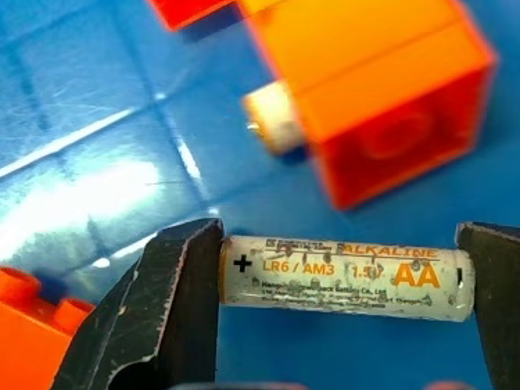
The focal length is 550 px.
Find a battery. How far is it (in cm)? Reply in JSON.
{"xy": [268, 272], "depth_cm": 10.7}
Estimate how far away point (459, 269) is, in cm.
10.4
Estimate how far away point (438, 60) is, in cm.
9.0
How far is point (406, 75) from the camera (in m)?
0.09
